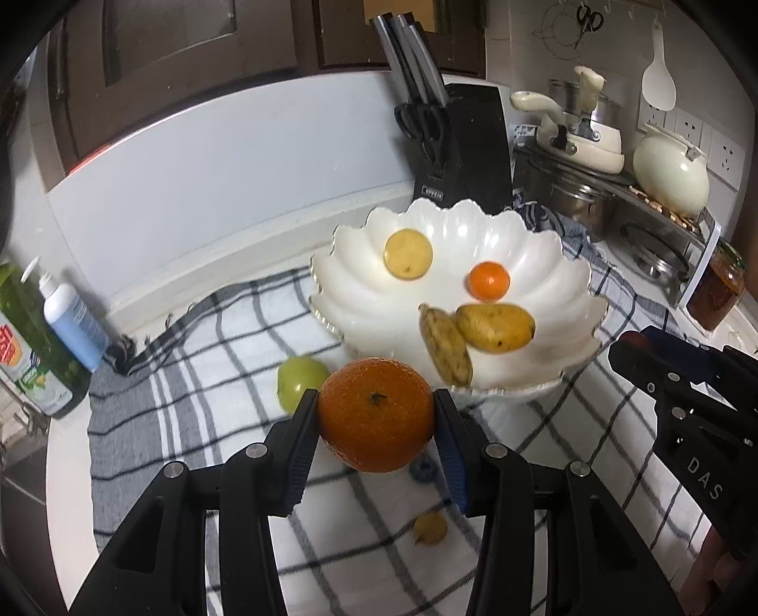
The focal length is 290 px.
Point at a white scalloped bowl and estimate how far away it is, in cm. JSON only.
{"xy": [370, 327], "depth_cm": 28.4}
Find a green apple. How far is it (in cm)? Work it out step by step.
Location: (296, 382)
Opposite edges: (277, 397), (317, 359)
Apparent span = √((317 − 277)² + (397 − 359)²) = 55 px
Real span ≈ 4.3 cm
Distance from the camera = focal length × real span / apparent span = 290 × 4.3 / 55 = 22.7 cm
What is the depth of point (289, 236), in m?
0.388
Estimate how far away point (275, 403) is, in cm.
24.3
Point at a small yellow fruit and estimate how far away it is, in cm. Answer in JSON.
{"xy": [430, 529], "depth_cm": 14.9}
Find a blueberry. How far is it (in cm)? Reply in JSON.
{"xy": [423, 470], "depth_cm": 18.4}
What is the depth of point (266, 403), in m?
0.243
